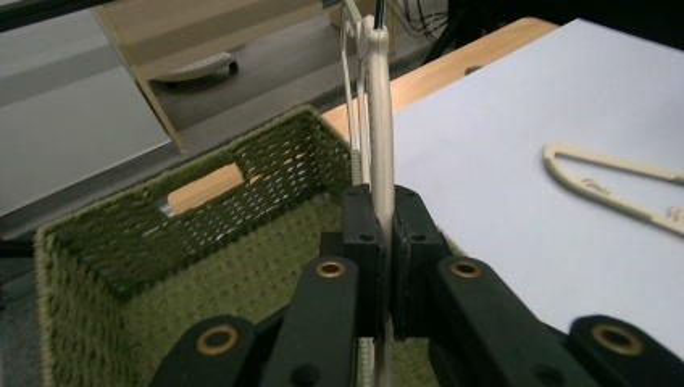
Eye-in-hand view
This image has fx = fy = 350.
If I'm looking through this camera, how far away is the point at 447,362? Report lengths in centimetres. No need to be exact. ~7 centimetres.
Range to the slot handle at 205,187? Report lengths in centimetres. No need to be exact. ~47 centimetres.
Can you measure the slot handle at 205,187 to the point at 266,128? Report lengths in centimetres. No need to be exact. ~18 centimetres.
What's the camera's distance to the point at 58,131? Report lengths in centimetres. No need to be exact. ~116 centimetres.
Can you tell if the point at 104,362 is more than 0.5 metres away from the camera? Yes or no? No.
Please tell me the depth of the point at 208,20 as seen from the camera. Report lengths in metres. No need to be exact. ~1.26 metres.
